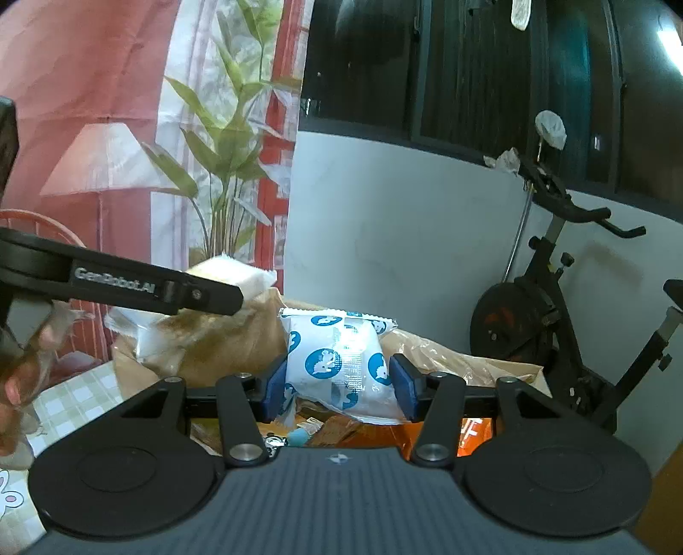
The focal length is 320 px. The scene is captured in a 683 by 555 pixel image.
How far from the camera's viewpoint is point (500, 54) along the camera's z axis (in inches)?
46.96

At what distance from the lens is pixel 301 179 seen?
3.396 ft

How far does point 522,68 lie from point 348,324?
1.86 metres

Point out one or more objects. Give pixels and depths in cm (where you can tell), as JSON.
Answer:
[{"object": "cracker pack", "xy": [239, 277]}, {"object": "box", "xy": [204, 354]}, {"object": "plant", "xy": [231, 141], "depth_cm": 60.0}]

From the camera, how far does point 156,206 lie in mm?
511

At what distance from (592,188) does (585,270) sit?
15.44 inches

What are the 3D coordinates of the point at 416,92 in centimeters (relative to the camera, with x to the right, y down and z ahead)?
(32.6, -80.9, 115.4)

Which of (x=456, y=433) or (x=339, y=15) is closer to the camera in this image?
(x=456, y=433)

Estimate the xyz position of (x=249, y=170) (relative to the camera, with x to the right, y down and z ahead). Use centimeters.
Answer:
(-20.1, -25.3, 66.7)

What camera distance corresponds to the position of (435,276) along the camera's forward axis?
1312 mm

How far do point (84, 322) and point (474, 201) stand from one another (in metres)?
1.39

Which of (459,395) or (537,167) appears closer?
(459,395)

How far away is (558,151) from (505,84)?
441mm

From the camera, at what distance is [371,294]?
4.141 ft

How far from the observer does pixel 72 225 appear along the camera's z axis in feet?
1.25

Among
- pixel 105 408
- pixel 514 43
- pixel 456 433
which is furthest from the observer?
pixel 514 43

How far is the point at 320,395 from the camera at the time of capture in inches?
4.86

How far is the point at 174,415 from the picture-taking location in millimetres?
67
